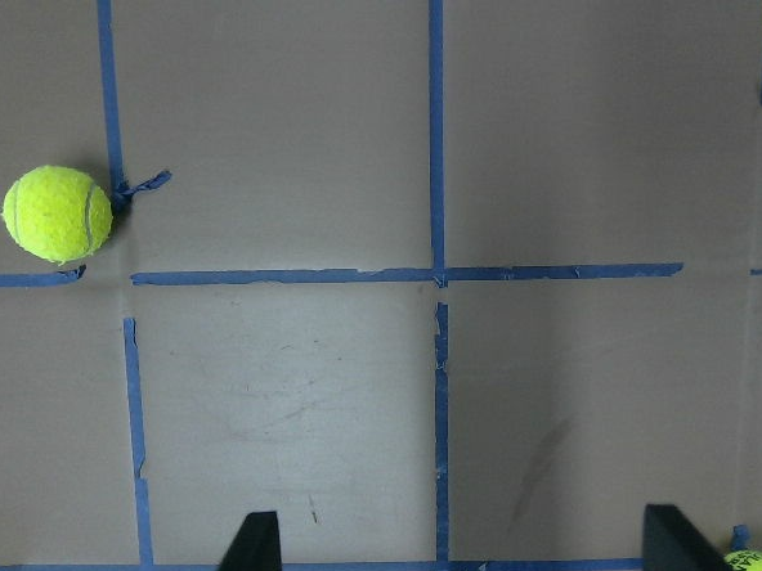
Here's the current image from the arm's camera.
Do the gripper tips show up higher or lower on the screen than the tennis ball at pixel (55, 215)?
lower
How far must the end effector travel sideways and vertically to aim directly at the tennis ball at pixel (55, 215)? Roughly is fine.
left by 10 inches / up by 4 inches
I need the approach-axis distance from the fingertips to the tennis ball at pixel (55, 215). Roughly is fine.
10 inches
